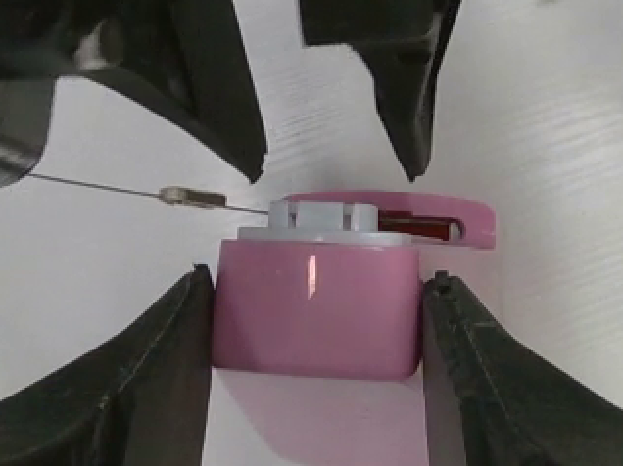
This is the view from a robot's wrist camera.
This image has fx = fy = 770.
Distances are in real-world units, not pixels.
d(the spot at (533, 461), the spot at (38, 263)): 0.331 m
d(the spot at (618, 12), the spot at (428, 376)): 0.262 m
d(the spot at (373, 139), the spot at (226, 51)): 0.136 m
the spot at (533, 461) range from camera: 0.065 m
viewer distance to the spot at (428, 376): 0.142 m
